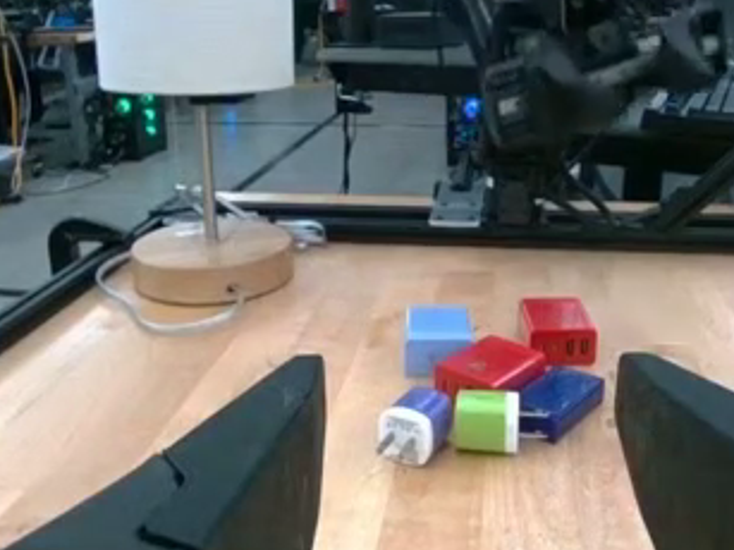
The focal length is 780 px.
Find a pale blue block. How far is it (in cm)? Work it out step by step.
Location: (441, 331)
Endpoints: (405, 341), (472, 341)
Size in pixels = 472 − 405 = 67 px
Physical size ≈ 4.3 cm
Distance from the camera = focal length × physical size / size in pixels = 780 × 4.3 / 67 = 50.1 cm
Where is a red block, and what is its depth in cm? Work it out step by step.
Location: (498, 367)
Endpoints: (437, 369), (544, 361)
Size in pixels = √((544 − 437)² + (369 − 361)²) = 107 px
Physical size ≈ 6.6 cm
Distance from the camera = focal length × physical size / size in pixels = 780 × 6.6 / 107 = 48.1 cm
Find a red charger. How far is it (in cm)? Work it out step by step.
Location: (558, 331)
Endpoints: (520, 331), (596, 331)
Size in pixels = 596 − 520 = 76 px
Physical size ≈ 4.9 cm
Distance from the camera = focal length × physical size / size in pixels = 780 × 4.9 / 76 = 50.3 cm
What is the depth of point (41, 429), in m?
0.457
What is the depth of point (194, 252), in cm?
65.9
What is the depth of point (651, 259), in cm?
71.9
